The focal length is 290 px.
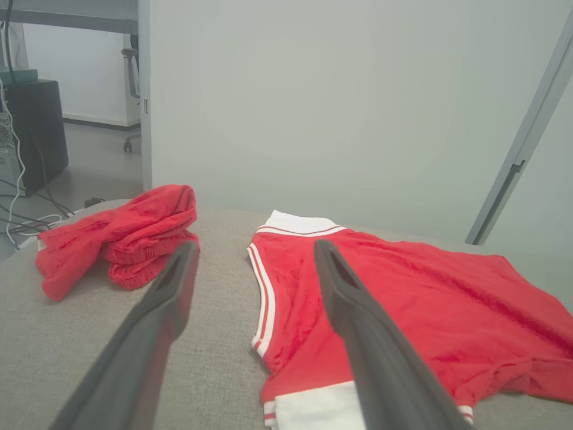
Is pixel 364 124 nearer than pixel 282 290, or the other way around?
pixel 282 290

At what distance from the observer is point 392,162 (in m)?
0.83

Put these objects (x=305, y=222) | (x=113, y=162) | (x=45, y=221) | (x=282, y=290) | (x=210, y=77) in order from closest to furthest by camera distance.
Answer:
1. (x=282, y=290)
2. (x=305, y=222)
3. (x=210, y=77)
4. (x=45, y=221)
5. (x=113, y=162)

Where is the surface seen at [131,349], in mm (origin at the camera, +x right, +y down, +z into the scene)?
(-35, 30, 61)

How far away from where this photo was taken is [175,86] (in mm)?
753

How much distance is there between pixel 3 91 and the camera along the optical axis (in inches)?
40.23

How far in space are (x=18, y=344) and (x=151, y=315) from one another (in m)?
0.27

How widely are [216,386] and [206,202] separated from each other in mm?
705

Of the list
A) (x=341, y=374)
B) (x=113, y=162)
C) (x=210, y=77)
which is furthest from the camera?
(x=113, y=162)

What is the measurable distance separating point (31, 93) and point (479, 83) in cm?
169.9

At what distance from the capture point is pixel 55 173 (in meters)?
1.50

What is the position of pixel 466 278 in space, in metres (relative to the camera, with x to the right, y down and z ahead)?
(0.240, 0.085, 0.405)

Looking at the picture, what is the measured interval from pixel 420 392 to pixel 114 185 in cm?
187.3

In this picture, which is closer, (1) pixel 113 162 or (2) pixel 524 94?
(2) pixel 524 94

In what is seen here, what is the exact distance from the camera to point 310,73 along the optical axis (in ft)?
2.44

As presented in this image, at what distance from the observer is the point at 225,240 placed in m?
0.42

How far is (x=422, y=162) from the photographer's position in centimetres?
83.8

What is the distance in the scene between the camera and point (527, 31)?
0.72m

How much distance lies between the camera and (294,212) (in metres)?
0.90

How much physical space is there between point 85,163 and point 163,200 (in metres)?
1.98

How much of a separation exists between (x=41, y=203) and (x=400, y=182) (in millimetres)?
1464

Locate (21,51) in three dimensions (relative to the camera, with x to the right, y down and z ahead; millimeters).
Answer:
(-2449, -1537, 2469)

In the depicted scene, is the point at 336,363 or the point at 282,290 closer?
the point at 336,363
